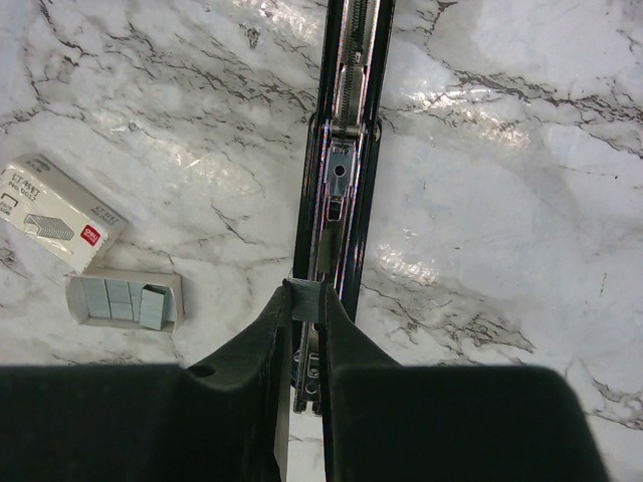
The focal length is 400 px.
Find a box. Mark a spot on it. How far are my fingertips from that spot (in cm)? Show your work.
Where the fingertips would meet: at (308, 295), depth ≈ 14.9 cm
Box: at (43, 203), depth ≈ 18.3 cm
Forward = object depth - fingertip depth = 18.3 - 14.9 = 3.4 cm
Right of the fingertips ≈ -12.6 cm
Down from the fingertips ≈ -3.8 cm
Straight-line distance = √(forward² + right² + down²) = √(3.4² + (-12.6)² + (-3.8)²) = 13.6 cm
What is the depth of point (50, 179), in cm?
18.4
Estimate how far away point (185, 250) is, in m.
0.204
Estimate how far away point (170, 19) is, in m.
0.166
